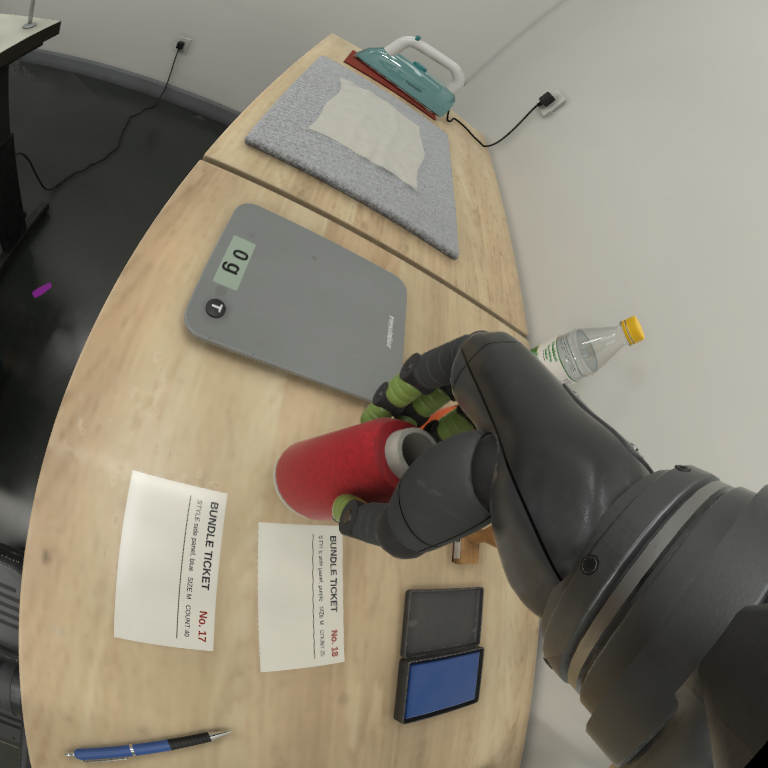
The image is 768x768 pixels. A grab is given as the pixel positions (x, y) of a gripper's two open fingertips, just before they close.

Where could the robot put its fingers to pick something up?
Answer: [[139, 730], [154, 759]]

